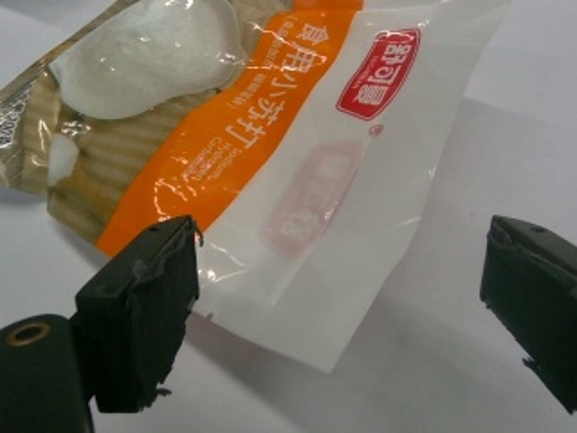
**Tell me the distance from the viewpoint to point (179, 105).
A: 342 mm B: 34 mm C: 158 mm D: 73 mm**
C

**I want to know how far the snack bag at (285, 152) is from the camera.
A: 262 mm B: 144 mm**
B

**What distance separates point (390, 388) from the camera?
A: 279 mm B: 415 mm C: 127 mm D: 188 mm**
C

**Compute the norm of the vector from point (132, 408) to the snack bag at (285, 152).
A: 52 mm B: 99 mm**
B

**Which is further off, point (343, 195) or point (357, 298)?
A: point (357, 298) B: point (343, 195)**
B

